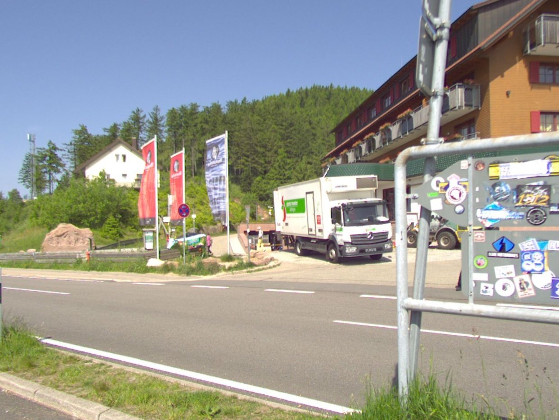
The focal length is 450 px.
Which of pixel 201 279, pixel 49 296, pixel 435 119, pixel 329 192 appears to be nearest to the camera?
pixel 435 119

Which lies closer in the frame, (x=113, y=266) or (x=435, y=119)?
(x=435, y=119)

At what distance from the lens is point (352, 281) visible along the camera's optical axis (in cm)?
1460

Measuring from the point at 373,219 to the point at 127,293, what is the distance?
10142 millimetres

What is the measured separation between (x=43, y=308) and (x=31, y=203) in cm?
4478

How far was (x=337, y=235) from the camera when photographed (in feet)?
61.1

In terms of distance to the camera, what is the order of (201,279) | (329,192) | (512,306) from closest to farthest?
1. (512,306)
2. (201,279)
3. (329,192)

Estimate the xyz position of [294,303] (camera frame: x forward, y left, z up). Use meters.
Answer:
(10.13, -0.33, -2.07)

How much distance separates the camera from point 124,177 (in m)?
63.1

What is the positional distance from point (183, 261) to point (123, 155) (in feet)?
153

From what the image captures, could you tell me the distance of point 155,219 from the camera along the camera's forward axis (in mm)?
20900

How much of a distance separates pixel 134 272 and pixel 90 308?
10.4m

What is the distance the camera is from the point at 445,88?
2390 mm

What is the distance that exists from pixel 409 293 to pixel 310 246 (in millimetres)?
10375

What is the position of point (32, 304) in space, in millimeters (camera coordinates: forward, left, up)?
(10588, 5922, -2189)

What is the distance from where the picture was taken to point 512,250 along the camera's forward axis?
7.12ft

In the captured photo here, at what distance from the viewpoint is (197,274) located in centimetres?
1812

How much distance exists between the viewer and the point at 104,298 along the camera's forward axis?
38.6 ft

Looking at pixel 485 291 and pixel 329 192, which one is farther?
pixel 329 192

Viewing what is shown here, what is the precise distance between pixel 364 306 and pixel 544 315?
10.7 feet

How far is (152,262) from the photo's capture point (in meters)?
20.3

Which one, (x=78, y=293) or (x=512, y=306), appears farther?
(x=78, y=293)

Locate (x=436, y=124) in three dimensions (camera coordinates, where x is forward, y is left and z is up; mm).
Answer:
(2363, -816, 432)
